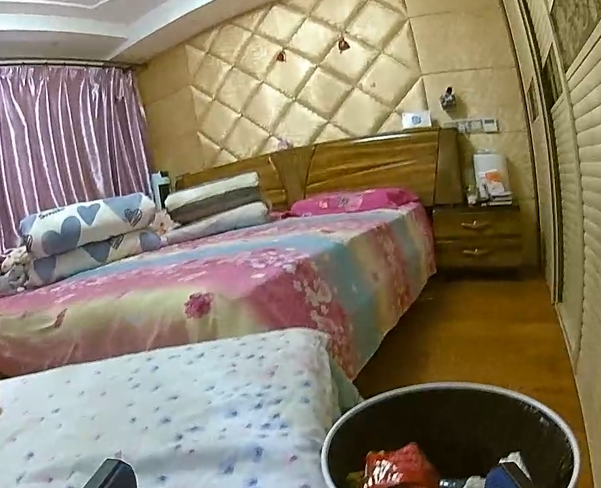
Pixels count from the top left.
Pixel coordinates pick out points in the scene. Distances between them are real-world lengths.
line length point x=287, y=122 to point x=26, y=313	86.7 inches
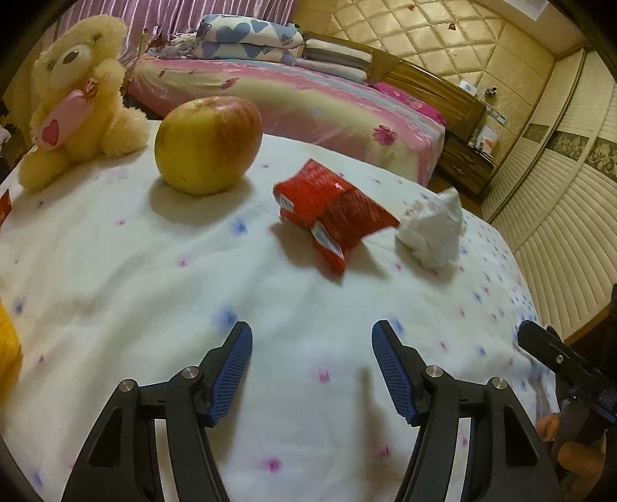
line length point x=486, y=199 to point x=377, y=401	96.7 inches
